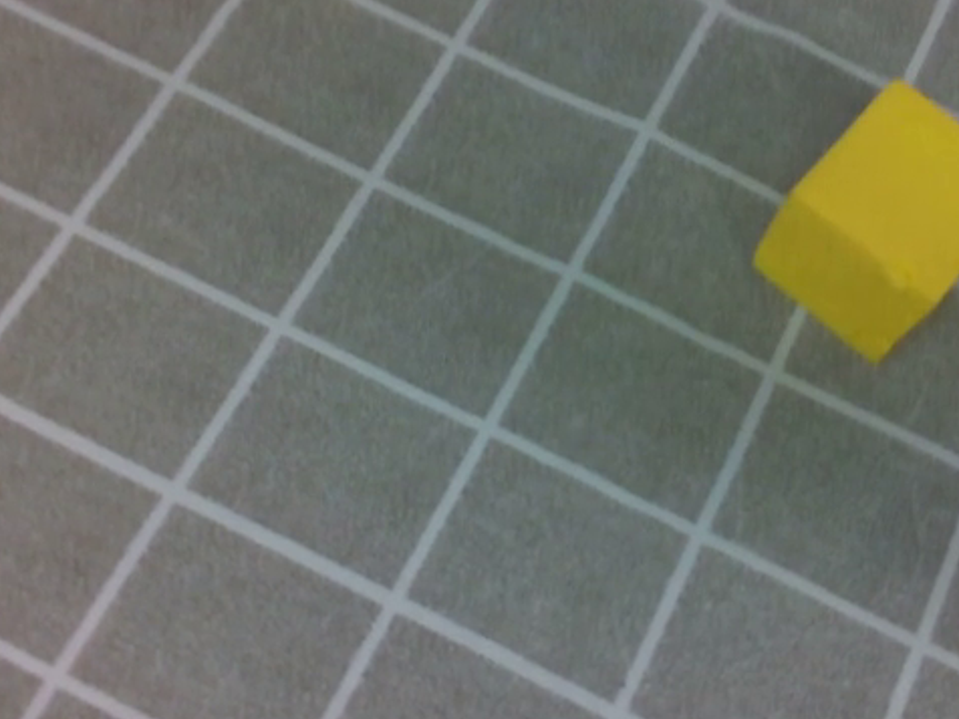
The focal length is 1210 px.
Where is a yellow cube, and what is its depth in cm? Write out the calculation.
Position in the image: (889, 218)
Opposite edges: (819, 161), (957, 275)
Span in the image = sqrt((957 - 819)^2 + (275 - 161)^2) = 179 px
Physical span ≈ 3.4 cm
Distance = focal length * physical span / span in the image = 1210 * 3.4 / 179 = 23.0 cm
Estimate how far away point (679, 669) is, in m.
0.236
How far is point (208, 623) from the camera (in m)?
0.231
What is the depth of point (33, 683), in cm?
22.4
